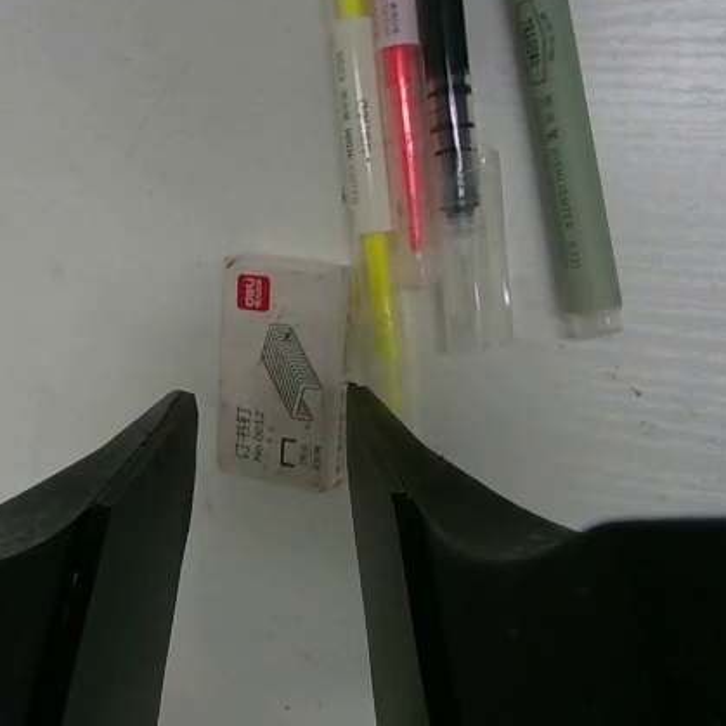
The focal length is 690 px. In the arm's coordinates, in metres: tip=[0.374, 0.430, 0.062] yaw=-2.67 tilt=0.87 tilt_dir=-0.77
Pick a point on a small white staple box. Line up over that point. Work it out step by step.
Small white staple box: pixel (283, 397)
Where the gripper would land: (293, 392)
Offset right in the picture ≈ -0.003 m
Offset up in the picture ≈ -0.002 m
Picture right, in the arm's axes = (cos(yaw), sin(yaw)) = (cos(-2.67), sin(-2.67)) = (-0.891, -0.454)
Picture up, in the arm's axes = (-sin(yaw), cos(yaw)) = (0.454, -0.891)
Move = offset right × picture right + offset up × picture up = -0.003 × (-0.891, -0.454) + (-0.002) × (0.454, -0.891) = (0.002, 0.003) m
New position = tip + move = (0.374, 0.430) + (0.002, 0.003) = (0.376, 0.433) m
Distance to move = √(0.002² + 0.003²) = 0.004 m
Lined up already (within 0.02 m)? 0.004 < 0.02, so yes
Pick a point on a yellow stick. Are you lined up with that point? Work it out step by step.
Yellow stick: pixel (356, 122)
Where the gripper would land: (293, 392)
Offset right in the picture ≈ 0.014 m
Offset up in the picture ≈ 0.063 m
Picture right, in the arm's axes = (cos(yaw), sin(yaw)) = (cos(-2.67), sin(-2.67)) = (-0.891, -0.454)
Picture up, in the arm's axes = (-sin(yaw), cos(yaw)) = (0.454, -0.891)
Move = offset right × picture right + offset up × picture up = 0.014 × (-0.891, -0.454) + 0.063 × (0.454, -0.891) = (0.016, -0.062) m
New position = tip + move = (0.374, 0.430) + (0.016, -0.062) = (0.390, 0.368) m
Distance to move = √(0.016² + (-0.062)²) = 0.064 m
Lined up (within 0.02 m)? 0.064 ≥ 0.02, so no
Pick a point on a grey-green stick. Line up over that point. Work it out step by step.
Grey-green stick: pixel (551, 103)
Where the gripper would land: (293, 392)
Offset right in the picture ≈ 0.056 m
Offset up in the picture ≈ 0.062 m
Picture right, in the arm's axes = (cos(yaw), sin(yaw)) = (cos(-2.67), sin(-2.67)) = (-0.891, -0.454)
Picture up, in the arm's axes = (-sin(yaw), cos(yaw)) = (0.454, -0.891)
Move = offset right × picture right + offset up × picture up = 0.056 × (-0.891, -0.454) + 0.062 × (0.454, -0.891) = (-0.022, -0.081) m
New position = tip + move = (0.374, 0.430) + (-0.022, -0.081) = (0.352, 0.349) m
Distance to move = √((-0.022)² + (-0.081)²) = 0.084 m
Lined up already (within 0.02 m)? 0.084 ≥ 0.02, so no
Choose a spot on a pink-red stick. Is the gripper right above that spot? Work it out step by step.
Pink-red stick: pixel (395, 68)
Where the gripper would land: (293, 392)
Offset right in the picture ≈ 0.024 m
Offset up in the picture ≈ 0.073 m
Picture right, in the arm's axes = (cos(yaw), sin(yaw)) = (cos(-2.67), sin(-2.67)) = (-0.891, -0.454)
Picture up, in the arm's axes = (-sin(yaw), cos(yaw)) = (0.454, -0.891)
Move = offset right × picture right + offset up × picture up = 0.024 × (-0.891, -0.454) + 0.073 × (0.454, -0.891) = (0.012, -0.076) m
New position = tip + move = (0.374, 0.430) + (0.012, -0.076) = (0.386, 0.354) m
Distance to move = √(0.012² + (-0.076)²) = 0.077 m
Lined up (within 0.02 m)? 0.077 ≥ 0.02, so no
